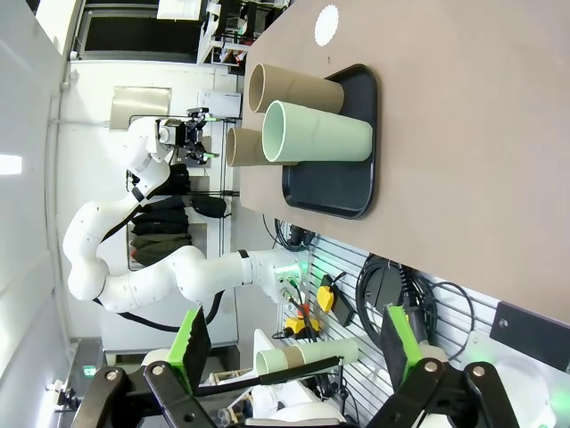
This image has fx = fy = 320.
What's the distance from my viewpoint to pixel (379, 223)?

48.3 centimeters

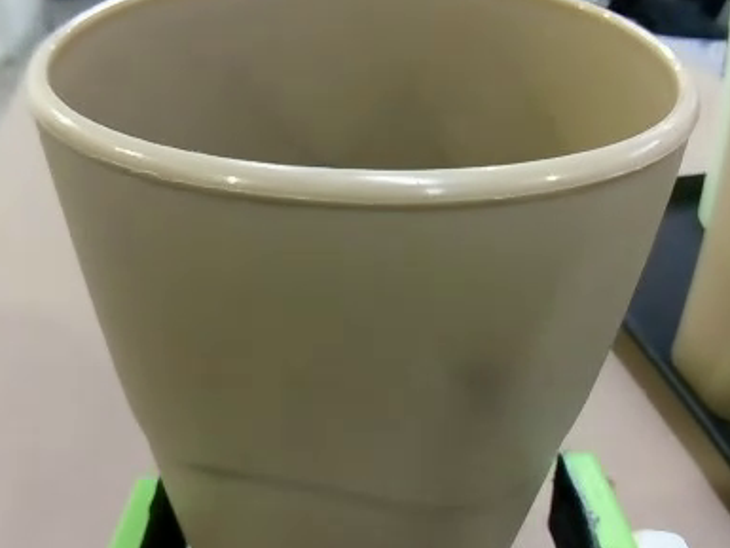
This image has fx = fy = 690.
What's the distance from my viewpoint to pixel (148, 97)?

10.1 centimeters

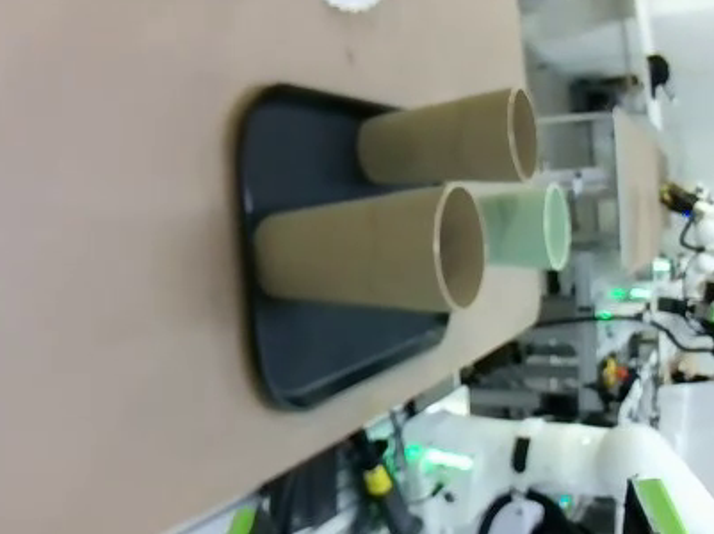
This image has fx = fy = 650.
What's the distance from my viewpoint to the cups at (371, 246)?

42.2 centimeters

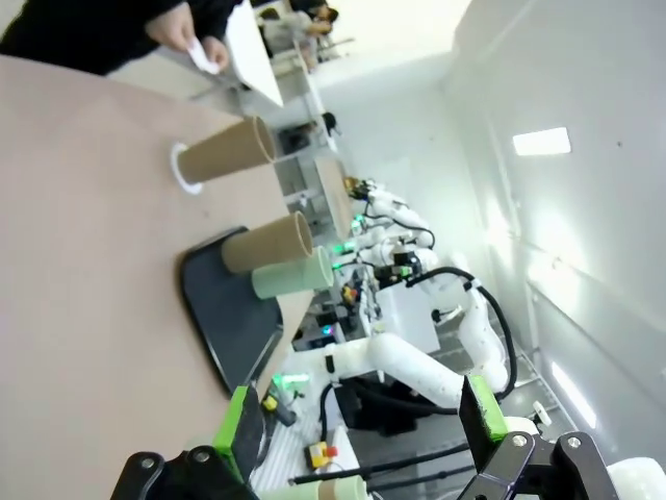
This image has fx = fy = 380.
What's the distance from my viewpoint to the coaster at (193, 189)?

64.8 centimeters

